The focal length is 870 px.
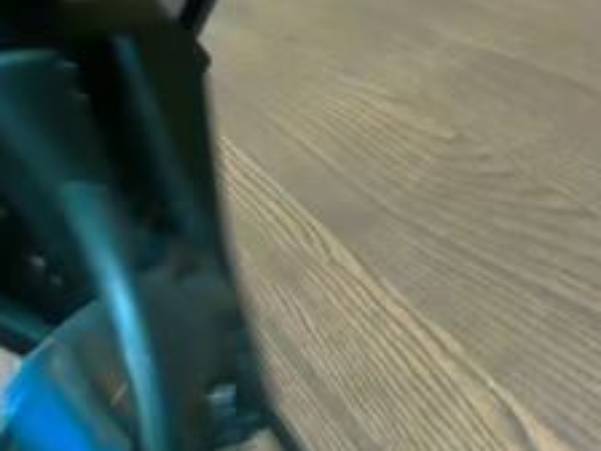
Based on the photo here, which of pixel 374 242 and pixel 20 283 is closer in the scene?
pixel 20 283

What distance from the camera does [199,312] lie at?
0.506 feet

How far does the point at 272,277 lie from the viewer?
1.978ft

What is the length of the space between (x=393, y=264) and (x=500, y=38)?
260 millimetres

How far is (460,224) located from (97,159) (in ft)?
1.486

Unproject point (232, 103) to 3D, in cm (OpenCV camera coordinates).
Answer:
(-6.5, -11.2, 80.7)

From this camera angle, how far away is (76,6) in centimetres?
16.8

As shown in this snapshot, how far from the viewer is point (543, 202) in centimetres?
57.4

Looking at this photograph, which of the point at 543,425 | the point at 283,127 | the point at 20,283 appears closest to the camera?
the point at 20,283

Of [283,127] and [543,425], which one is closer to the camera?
[543,425]

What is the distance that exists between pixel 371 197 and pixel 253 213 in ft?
0.303

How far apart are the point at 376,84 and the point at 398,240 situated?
201 millimetres

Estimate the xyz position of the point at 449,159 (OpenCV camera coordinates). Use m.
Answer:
(0.103, -0.046, 0.639)

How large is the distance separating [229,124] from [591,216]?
1.106 feet

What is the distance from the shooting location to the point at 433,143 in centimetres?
65.9

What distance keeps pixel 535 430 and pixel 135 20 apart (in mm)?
348

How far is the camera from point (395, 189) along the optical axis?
0.632 m

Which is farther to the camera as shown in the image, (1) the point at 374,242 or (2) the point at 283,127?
(2) the point at 283,127

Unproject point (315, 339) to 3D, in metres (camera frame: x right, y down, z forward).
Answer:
(0.008, 0.071, 0.545)

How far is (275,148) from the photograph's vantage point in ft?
2.372

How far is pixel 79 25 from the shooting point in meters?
0.163

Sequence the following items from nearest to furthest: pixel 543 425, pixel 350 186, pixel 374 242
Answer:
1. pixel 543 425
2. pixel 374 242
3. pixel 350 186

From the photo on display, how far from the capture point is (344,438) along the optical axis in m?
0.481
